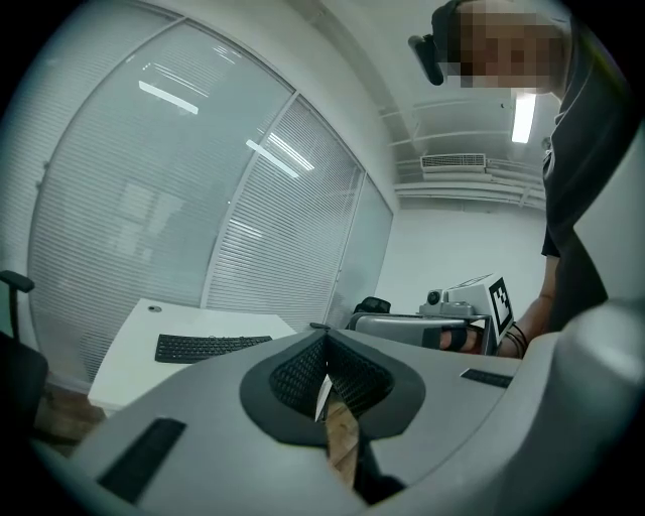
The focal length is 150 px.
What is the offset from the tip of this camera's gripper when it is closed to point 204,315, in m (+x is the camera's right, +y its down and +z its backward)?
(-0.569, 0.219, -0.468)

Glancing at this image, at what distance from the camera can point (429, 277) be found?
5.944 ft

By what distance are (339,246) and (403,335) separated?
128.2cm

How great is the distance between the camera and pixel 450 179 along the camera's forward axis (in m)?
1.539

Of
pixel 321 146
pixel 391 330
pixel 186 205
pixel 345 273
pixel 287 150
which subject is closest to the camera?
pixel 391 330

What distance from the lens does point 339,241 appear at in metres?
1.367

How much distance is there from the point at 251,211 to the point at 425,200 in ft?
8.361

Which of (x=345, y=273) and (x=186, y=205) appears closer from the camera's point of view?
(x=186, y=205)

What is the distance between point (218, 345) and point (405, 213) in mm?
2665

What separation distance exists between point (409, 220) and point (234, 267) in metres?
2.392

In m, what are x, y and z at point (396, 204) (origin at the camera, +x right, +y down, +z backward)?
(1.144, -0.853, -2.204)

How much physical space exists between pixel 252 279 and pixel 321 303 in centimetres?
69.4

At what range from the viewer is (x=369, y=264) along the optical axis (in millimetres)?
1857

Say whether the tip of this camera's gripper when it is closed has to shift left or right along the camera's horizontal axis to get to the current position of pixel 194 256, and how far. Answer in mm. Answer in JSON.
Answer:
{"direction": "left", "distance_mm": 629}

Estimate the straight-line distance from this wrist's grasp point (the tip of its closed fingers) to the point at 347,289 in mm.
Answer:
1518

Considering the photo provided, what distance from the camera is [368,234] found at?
1.725 meters

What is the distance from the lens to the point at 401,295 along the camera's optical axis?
1.949 m

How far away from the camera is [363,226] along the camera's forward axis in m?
1.617

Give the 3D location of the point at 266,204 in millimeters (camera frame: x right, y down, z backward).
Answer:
(-338, -316, -833)

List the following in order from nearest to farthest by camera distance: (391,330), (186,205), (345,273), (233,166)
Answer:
(391,330) → (186,205) → (233,166) → (345,273)

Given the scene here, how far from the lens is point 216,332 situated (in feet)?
1.663

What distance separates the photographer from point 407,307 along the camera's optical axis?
1.868m

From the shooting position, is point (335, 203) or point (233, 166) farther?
point (335, 203)

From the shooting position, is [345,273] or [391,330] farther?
[345,273]

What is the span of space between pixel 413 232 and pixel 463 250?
0.752 metres

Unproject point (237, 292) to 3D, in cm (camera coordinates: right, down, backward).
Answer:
(-49.1, 19.8, -78.1)

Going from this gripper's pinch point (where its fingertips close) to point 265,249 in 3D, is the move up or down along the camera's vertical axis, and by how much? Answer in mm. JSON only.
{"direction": "up", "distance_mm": 104}
